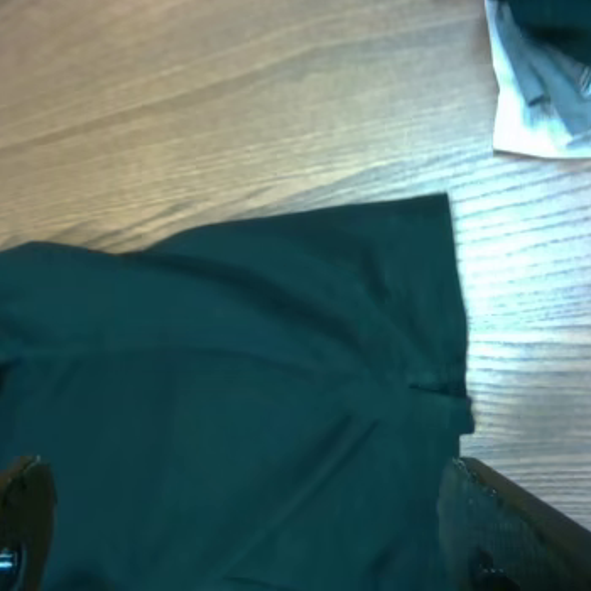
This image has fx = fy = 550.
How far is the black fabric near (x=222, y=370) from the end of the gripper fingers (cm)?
About 32.8 cm.
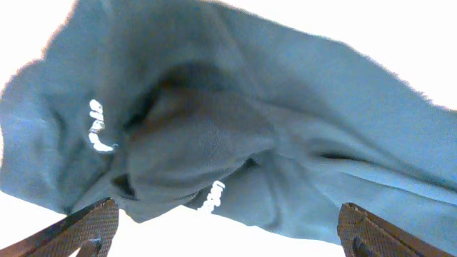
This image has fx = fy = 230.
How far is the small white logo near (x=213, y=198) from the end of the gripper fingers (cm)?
About 13.4 cm.
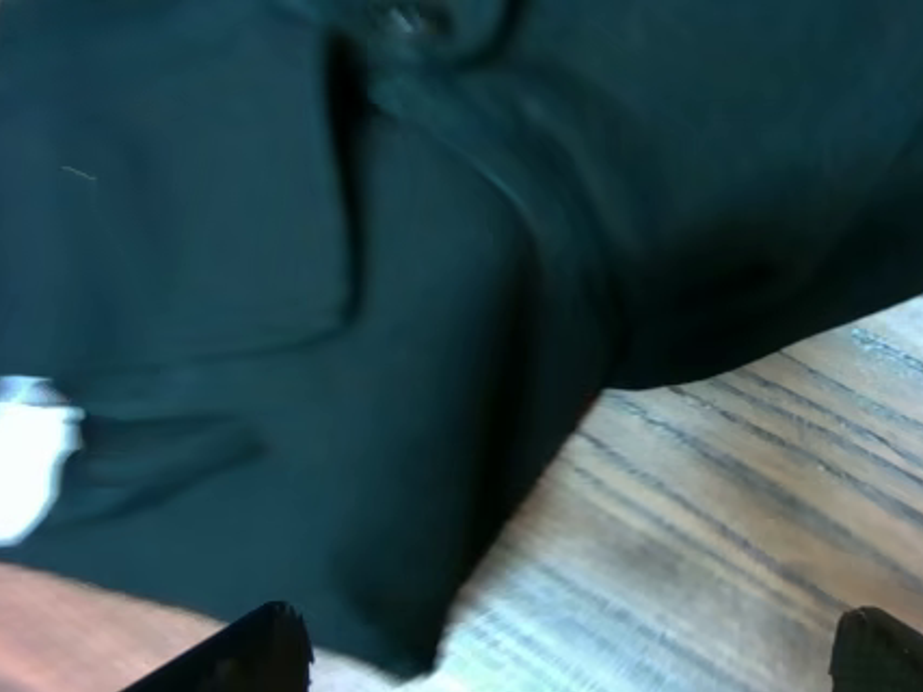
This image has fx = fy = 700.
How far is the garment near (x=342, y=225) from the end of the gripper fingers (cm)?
About 8.9 cm.
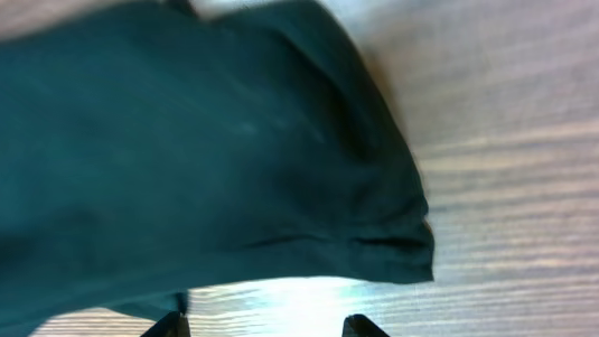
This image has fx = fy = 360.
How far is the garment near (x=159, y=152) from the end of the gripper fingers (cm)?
About 12.1 cm.
